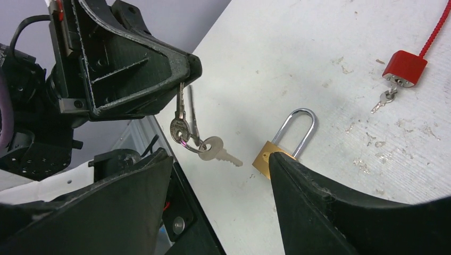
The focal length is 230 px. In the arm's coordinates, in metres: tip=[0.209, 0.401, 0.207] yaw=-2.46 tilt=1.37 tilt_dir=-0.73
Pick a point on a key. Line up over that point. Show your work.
Key: at (179, 127)
Where the gripper would land: (319, 194)
Offset right in the image ≈ -0.017 m
Offset up in the image ≈ 0.016 m
Image right, in the arm's axes = (cos(yaw), sin(yaw)) = (cos(-2.46), sin(-2.46)) = (-0.777, -0.630)
Image up, in the arm's axes = (-sin(yaw), cos(yaw)) = (0.630, -0.777)
Move = offset right · image right + offset up · image up = -0.017 · (-0.777, -0.630) + 0.016 · (0.630, -0.777) = (0.023, -0.002) m
Goal = tip + move = (0.209, 0.401) + (0.023, -0.002) = (0.232, 0.399) m
Length of the move = √(0.023² + (-0.002)²) = 0.023 m
Lined up to begin with (within 0.02 m)? 0.023 ≥ 0.02, so no
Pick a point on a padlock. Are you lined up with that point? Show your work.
Padlock: at (260, 164)
Where the gripper would land: (319, 194)
Offset right in the image ≈ -0.074 m
Offset up in the image ≈ 0.050 m
Image right, in the arm's axes = (cos(yaw), sin(yaw)) = (cos(-2.46), sin(-2.46)) = (-0.777, -0.630)
Image up, in the arm's axes = (-sin(yaw), cos(yaw)) = (0.630, -0.777)
Move = offset right · image right + offset up · image up = -0.074 · (-0.777, -0.630) + 0.050 · (0.630, -0.777) = (0.089, 0.008) m
Goal = tip + move = (0.209, 0.401) + (0.089, 0.008) = (0.298, 0.409) m
Length of the move = √(0.089² + 0.008²) = 0.089 m
Lined up (within 0.02 m)? 0.089 ≥ 0.02, so no
